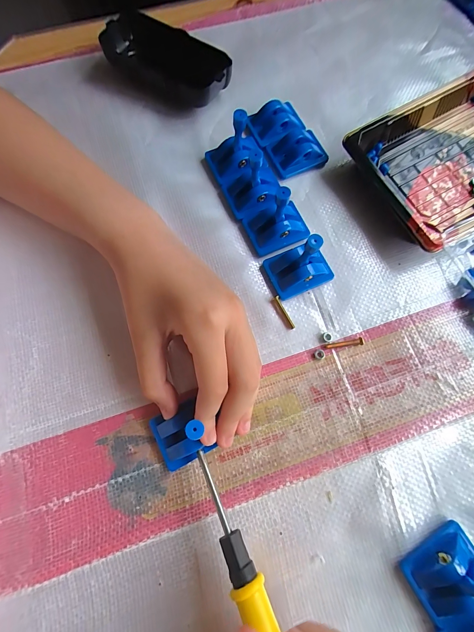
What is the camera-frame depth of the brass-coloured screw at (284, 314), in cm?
21.0
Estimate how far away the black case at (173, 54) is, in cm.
25.8
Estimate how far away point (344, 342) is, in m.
0.204
